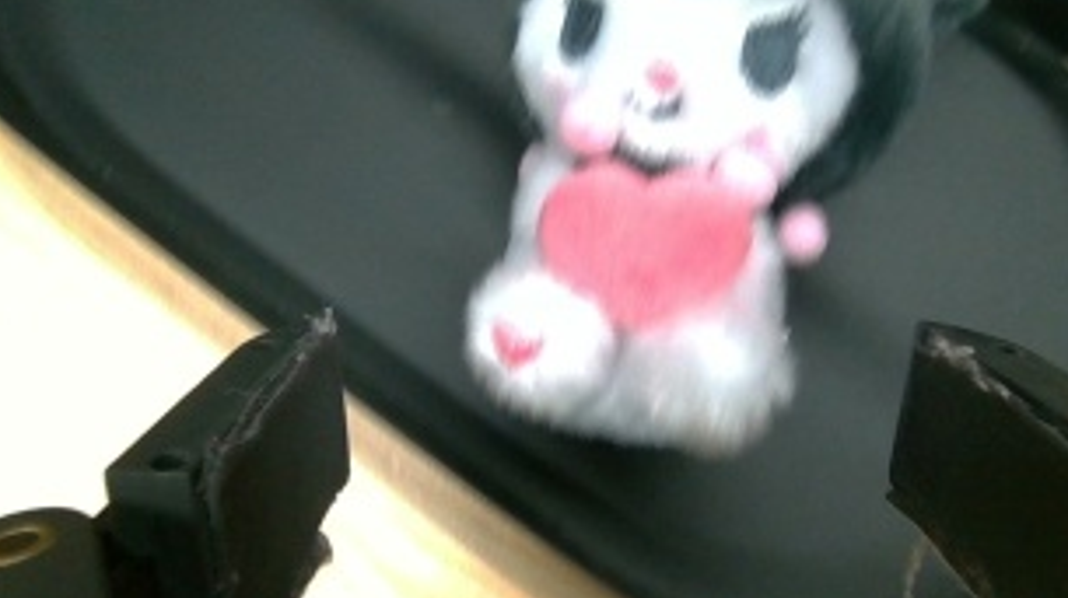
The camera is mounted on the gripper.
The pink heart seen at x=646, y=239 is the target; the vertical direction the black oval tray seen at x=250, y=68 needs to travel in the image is down.
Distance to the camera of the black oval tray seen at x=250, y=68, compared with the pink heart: farther.
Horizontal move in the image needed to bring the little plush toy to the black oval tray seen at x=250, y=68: left.
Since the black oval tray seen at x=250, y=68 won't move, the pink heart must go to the left in the image to meet it.
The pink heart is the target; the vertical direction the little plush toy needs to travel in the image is down.
